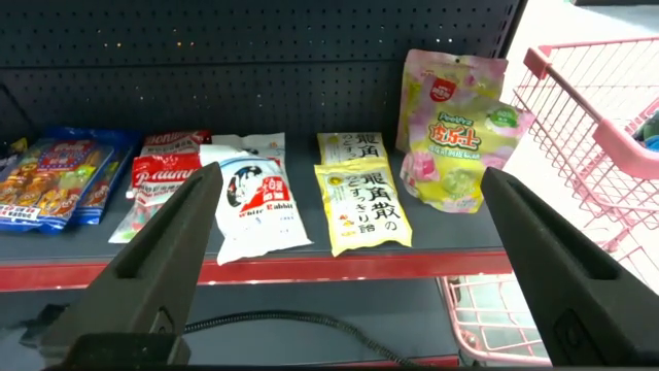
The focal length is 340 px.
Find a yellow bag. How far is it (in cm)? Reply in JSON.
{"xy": [367, 220], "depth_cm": 52.3}
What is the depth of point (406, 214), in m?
0.564
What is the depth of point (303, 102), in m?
0.638
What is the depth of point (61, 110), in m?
0.622
